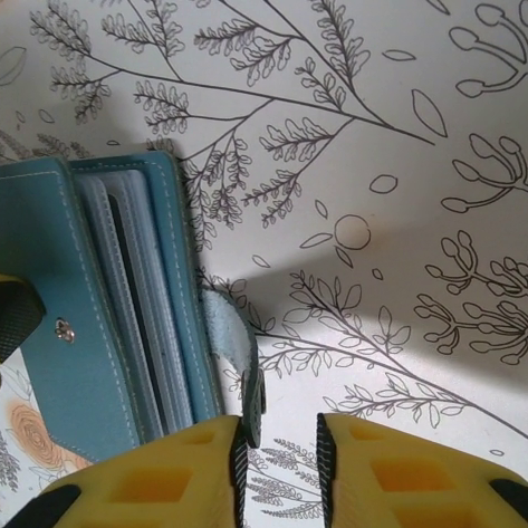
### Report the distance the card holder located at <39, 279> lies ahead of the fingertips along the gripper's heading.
49 millimetres.

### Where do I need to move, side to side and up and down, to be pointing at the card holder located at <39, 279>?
73 millimetres to the left / 12 millimetres up.

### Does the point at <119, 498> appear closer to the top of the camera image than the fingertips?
No.

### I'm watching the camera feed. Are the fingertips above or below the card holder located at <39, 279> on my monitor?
Below.

